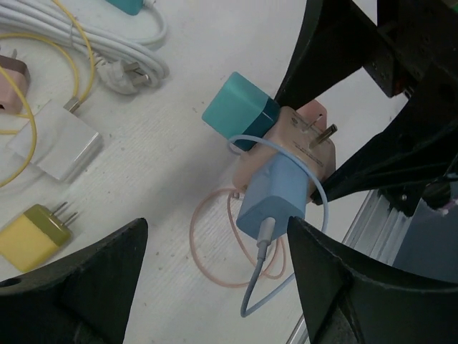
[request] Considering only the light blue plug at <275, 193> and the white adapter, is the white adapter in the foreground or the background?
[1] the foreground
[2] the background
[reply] 2
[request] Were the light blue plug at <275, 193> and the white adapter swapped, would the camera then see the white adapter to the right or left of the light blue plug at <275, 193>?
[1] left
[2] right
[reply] 2
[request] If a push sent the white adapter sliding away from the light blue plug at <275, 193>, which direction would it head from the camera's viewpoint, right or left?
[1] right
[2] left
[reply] 2
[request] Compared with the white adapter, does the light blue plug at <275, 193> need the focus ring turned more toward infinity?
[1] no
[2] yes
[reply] 1
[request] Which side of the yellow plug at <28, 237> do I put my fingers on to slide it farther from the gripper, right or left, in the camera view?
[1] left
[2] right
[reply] 2
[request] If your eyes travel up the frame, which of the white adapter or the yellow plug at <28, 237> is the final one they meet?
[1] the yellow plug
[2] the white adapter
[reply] 2
